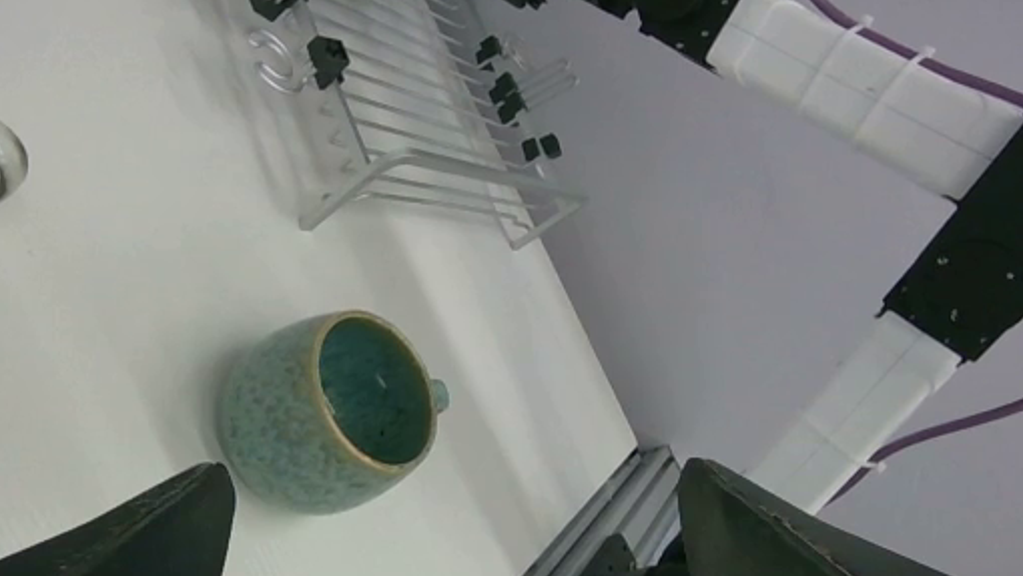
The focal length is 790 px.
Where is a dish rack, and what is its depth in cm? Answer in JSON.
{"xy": [412, 103], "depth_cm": 72.5}
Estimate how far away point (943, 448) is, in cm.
76.2
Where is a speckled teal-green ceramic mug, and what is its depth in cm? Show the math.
Position in the image: (301, 428)
Opposite edges: (266, 340), (386, 488)
Span in pixels = √((386 - 266)² + (488 - 340)²) = 191 px
True span ≈ 9.9 cm
Distance from the camera = focal length · true span / span in pixels = 790 · 9.9 / 191 = 40.9 cm
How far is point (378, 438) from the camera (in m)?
0.459
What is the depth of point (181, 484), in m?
0.128
